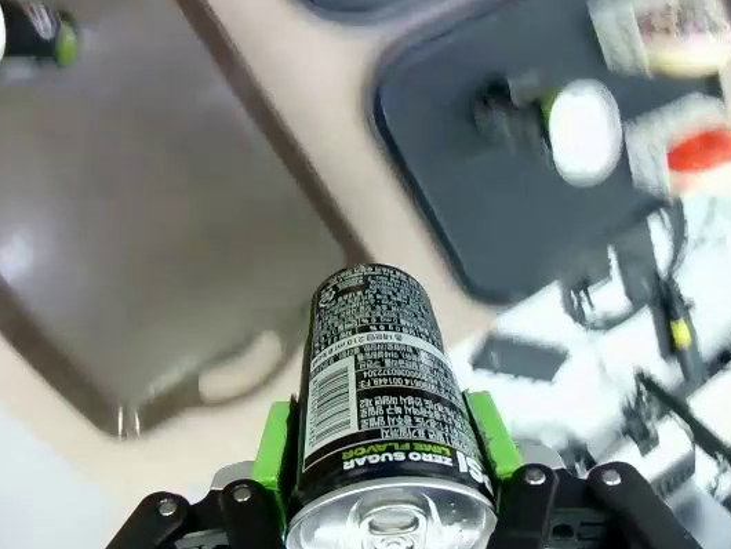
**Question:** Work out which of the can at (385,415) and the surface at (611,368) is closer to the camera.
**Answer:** can at (385,415)

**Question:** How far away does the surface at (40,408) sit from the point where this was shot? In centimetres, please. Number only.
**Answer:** 39.2

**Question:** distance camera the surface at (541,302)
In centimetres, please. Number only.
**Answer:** 65.5

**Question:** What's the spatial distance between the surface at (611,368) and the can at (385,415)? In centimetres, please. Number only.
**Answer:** 77.4

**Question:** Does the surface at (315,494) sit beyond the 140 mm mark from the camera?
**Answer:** no

